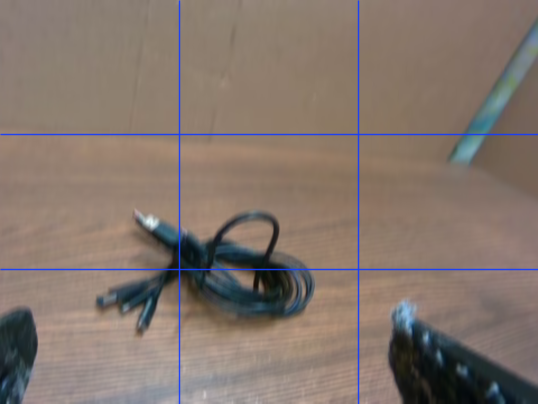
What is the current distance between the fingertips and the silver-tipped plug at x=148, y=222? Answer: Roughly 25.5cm.
